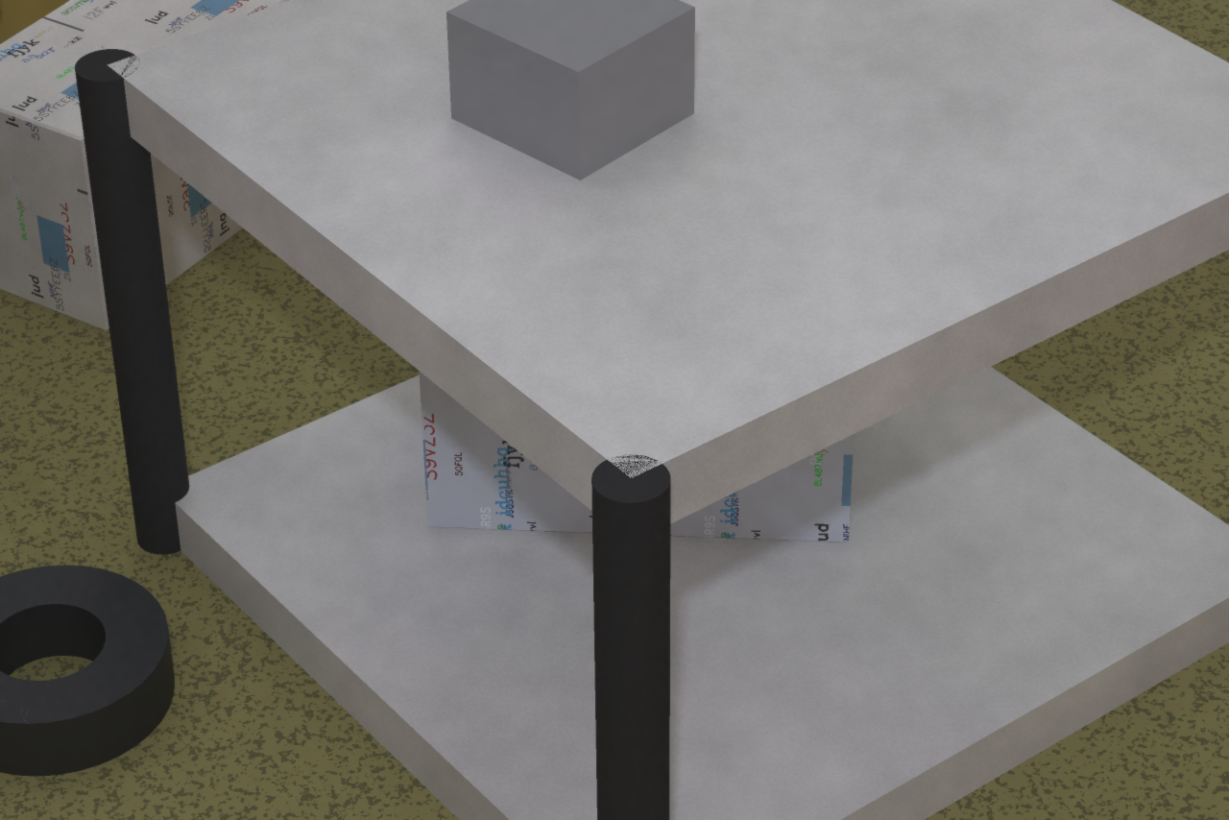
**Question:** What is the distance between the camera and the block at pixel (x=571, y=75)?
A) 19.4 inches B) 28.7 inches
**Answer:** B)

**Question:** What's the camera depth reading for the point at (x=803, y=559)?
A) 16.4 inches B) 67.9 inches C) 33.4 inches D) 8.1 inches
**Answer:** C)

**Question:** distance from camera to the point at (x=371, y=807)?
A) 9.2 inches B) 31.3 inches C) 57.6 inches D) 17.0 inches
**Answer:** B)

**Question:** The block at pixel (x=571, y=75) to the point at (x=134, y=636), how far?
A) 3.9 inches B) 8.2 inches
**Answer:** B)

